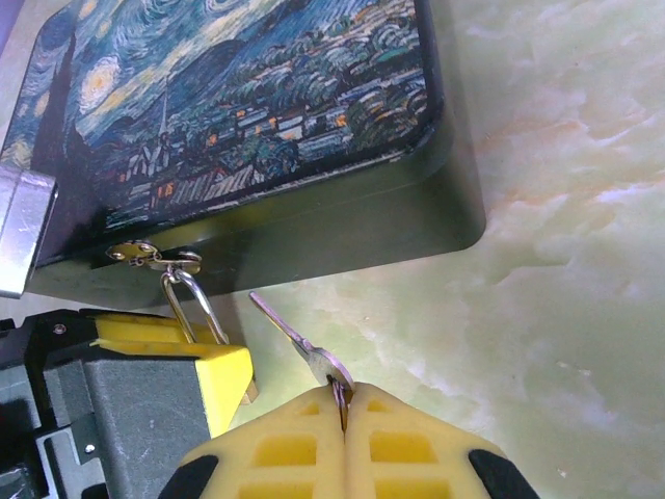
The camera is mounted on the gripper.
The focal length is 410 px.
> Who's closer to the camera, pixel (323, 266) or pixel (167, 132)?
The nearer one is pixel (167, 132).
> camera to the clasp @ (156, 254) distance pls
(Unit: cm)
15.5 centimetres from the camera.
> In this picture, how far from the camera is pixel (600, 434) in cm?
13.3 centimetres, roughly.
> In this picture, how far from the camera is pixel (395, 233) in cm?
Approximately 15.2 centimetres.
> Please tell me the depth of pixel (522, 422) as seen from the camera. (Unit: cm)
14.4 centimetres, roughly.
